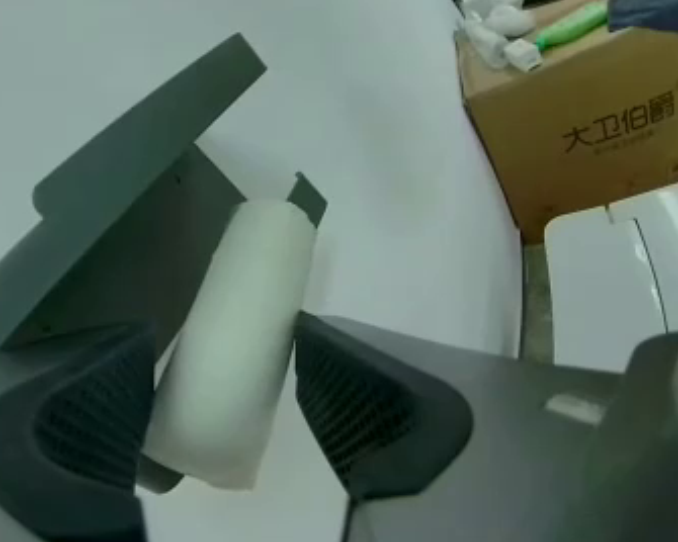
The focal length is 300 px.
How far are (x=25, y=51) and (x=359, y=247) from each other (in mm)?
289

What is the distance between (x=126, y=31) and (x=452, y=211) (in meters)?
0.516

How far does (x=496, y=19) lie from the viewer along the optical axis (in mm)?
772

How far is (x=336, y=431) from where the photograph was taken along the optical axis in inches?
3.65

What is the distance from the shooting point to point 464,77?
2.603 ft

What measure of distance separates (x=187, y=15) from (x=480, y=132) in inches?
33.36

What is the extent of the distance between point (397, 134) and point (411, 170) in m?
0.051

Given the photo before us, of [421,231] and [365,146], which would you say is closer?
[365,146]

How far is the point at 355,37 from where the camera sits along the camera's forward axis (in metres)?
0.334

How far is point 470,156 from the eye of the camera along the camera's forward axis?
693mm

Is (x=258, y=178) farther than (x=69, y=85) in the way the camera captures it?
Yes

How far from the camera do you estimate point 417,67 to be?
0.506 m

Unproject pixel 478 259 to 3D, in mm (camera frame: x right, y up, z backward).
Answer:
(271, 12, -625)

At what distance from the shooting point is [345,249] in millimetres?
268

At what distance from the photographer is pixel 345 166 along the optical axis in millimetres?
279

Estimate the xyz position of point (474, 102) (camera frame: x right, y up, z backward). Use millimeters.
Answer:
(382, 406, -738)
